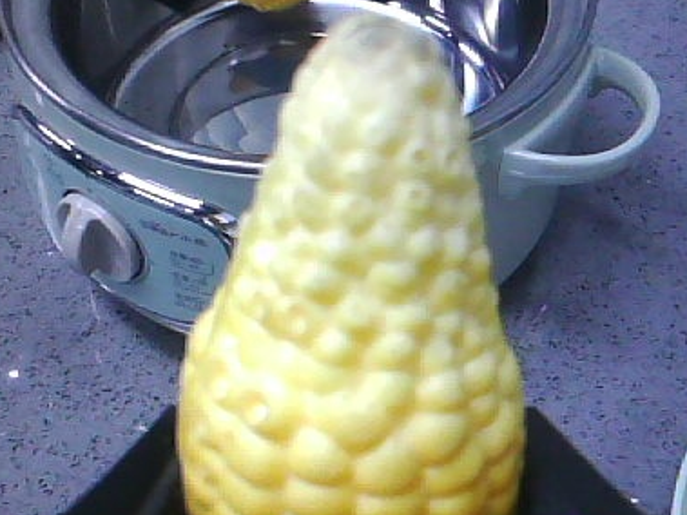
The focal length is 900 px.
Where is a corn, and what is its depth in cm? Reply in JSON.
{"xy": [350, 385], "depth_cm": 8.7}
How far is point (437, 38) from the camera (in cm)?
44.9
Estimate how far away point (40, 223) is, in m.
0.44
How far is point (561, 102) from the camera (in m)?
0.33
